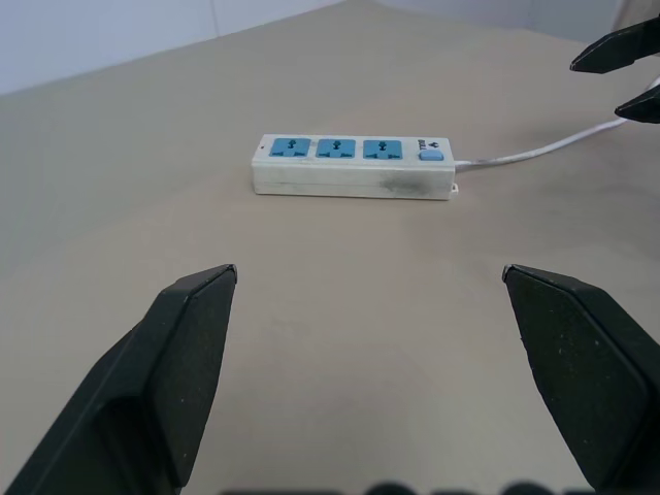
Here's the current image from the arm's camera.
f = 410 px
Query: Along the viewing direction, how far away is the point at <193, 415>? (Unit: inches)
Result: I'd estimate 2.9 inches.
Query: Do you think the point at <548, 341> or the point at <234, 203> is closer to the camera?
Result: The point at <548, 341> is closer.
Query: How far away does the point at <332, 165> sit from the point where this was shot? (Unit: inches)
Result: It's 13.2 inches away.
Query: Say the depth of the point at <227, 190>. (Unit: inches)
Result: Roughly 14.6 inches.
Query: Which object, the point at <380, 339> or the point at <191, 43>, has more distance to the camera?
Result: Looks like the point at <191, 43>.
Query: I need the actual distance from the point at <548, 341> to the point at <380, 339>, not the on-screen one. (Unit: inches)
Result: I get 6.7 inches.
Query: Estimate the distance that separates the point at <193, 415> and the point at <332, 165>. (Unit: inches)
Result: Looks like 11.1 inches.
